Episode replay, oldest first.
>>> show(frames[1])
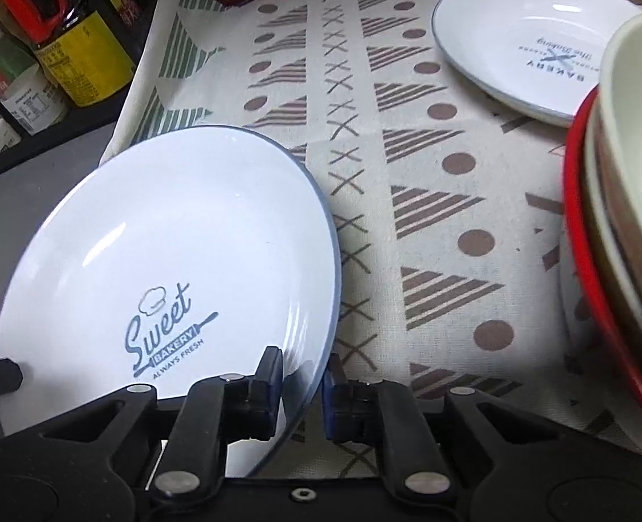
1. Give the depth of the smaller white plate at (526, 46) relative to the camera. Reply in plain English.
The smaller white plate at (526, 46) lies at roughly 9.6 in from the camera.
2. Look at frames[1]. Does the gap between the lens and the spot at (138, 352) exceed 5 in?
yes
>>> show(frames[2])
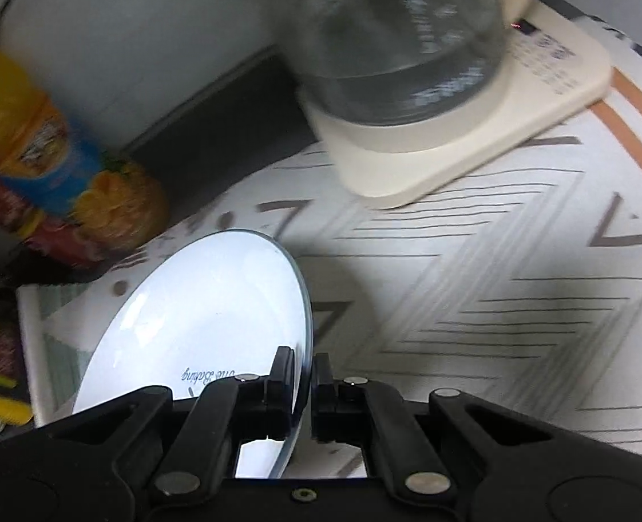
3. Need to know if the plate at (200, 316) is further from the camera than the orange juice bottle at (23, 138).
no
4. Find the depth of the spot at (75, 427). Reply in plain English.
The image puts the spot at (75, 427) at a depth of 2.7 in.
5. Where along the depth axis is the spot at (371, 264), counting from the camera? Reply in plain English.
The depth of the spot at (371, 264) is 10.5 in.
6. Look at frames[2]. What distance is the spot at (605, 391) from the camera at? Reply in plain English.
The camera sees the spot at (605, 391) at a depth of 7.0 in.
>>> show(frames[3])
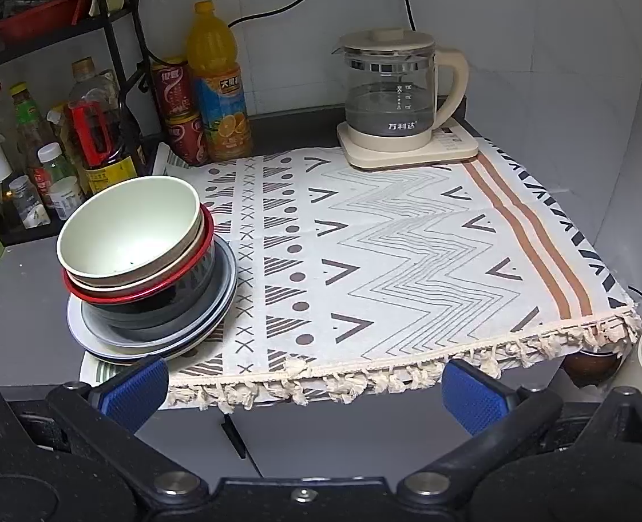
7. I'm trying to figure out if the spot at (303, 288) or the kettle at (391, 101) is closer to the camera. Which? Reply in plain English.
Between the kettle at (391, 101) and the spot at (303, 288), the nearer to the camera turns out to be the spot at (303, 288).
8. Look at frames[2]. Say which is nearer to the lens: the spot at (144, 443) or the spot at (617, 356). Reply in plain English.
Looking at the spot at (144, 443) and the spot at (617, 356), the camera sits closer to the spot at (144, 443).
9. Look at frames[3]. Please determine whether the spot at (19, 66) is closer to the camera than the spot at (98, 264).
no
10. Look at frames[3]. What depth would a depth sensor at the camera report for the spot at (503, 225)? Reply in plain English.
Relative to the camera, the spot at (503, 225) sits at a depth of 20.9 in.
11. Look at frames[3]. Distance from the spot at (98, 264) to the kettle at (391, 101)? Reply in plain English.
The direct distance between the kettle at (391, 101) and the spot at (98, 264) works out to 17.9 in.
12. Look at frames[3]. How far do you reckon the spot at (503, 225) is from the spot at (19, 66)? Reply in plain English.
A string stretched from the spot at (503, 225) to the spot at (19, 66) would measure 33.6 in.
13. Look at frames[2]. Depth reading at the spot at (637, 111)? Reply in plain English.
The spot at (637, 111) lies at roughly 8.9 in from the camera.
